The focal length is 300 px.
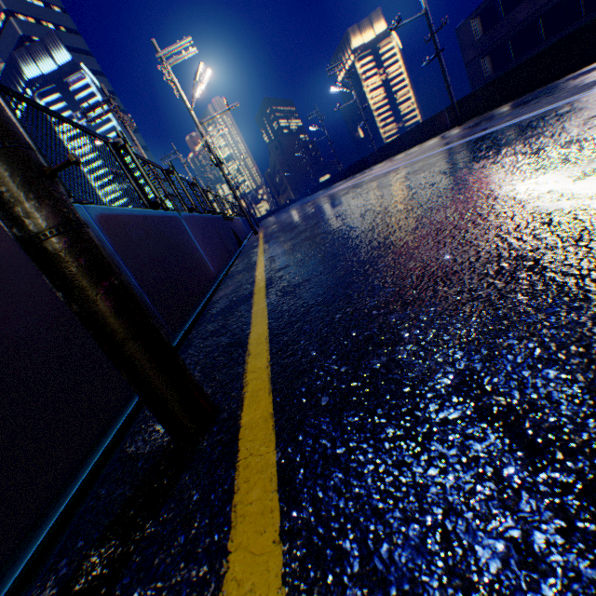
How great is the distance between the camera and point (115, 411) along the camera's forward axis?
5.43ft

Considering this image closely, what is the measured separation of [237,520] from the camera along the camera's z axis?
0.75 metres

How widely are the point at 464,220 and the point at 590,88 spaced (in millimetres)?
5588

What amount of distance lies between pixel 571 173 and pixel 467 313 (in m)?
1.56

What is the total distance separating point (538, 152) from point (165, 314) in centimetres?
375

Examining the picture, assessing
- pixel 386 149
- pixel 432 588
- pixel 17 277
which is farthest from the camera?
pixel 386 149

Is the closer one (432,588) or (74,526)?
(432,588)

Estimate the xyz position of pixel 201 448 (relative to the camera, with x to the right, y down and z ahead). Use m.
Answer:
(-0.36, 0.55, 1.10)

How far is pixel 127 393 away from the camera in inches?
71.1

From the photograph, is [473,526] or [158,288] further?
[158,288]

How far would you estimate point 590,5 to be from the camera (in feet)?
59.9

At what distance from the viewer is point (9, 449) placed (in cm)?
109

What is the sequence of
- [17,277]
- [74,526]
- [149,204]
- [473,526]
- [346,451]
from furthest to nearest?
1. [149,204]
2. [17,277]
3. [74,526]
4. [346,451]
5. [473,526]

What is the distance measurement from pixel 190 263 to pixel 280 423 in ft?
12.3

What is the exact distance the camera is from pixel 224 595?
0.61 metres

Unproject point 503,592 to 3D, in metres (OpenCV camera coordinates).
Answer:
(0.30, 0.43, 0.43)

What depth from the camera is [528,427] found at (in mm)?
622

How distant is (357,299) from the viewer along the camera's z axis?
166cm

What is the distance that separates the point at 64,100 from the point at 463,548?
98704mm

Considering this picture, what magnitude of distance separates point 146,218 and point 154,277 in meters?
1.04

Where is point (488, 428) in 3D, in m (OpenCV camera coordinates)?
(0.42, 0.29, 0.66)

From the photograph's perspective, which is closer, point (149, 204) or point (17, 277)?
point (17, 277)

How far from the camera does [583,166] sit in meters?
1.85
